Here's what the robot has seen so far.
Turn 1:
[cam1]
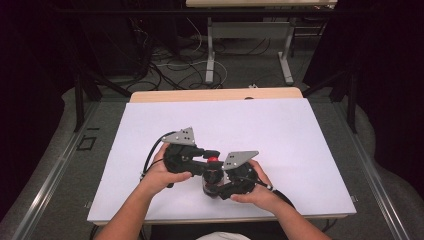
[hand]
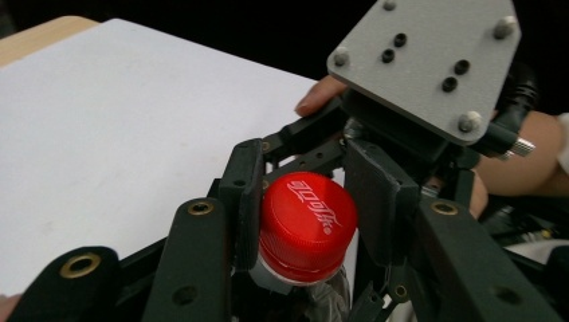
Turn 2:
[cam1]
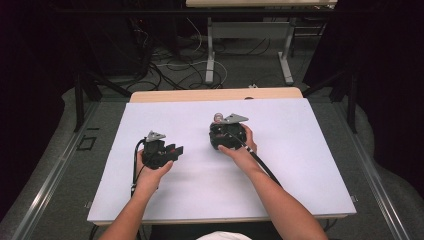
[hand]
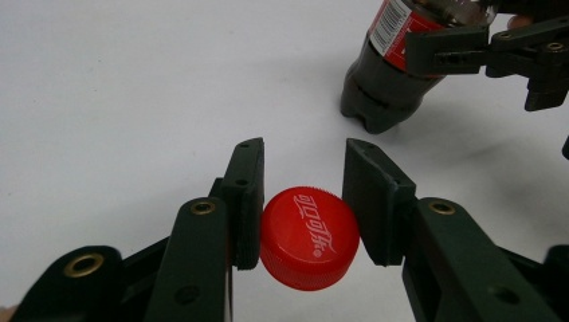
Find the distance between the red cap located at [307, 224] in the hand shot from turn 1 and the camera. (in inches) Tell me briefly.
Approximately 3.5 inches.
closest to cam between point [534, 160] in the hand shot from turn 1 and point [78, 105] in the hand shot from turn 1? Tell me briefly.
It's point [534, 160] in the hand shot from turn 1.
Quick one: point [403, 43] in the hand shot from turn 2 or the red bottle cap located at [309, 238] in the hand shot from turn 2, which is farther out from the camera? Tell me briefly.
Point [403, 43] in the hand shot from turn 2 is further.
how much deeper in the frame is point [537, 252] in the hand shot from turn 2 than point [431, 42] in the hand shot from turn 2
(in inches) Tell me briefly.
My estimate is 2.2 inches.
